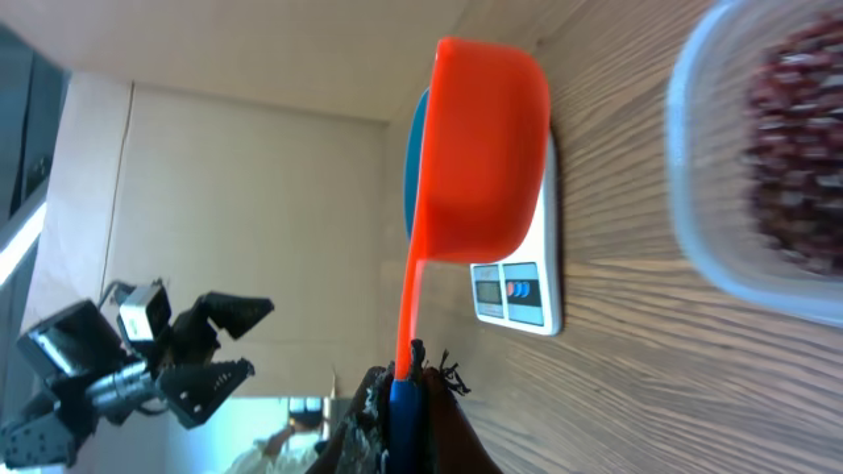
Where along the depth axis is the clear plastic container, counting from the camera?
About 170 millimetres

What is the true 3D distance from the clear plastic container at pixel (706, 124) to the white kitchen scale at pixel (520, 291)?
About 246 millimetres

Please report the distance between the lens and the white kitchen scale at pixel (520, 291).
About 395 millimetres

